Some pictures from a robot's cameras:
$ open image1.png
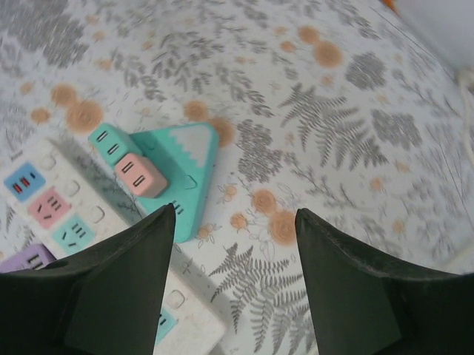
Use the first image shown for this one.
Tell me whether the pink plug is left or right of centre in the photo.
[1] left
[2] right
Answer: 1
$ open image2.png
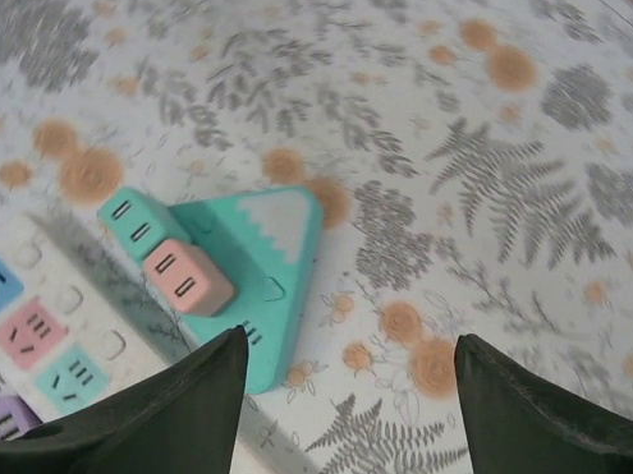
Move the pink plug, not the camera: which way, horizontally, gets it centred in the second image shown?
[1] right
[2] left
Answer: 1
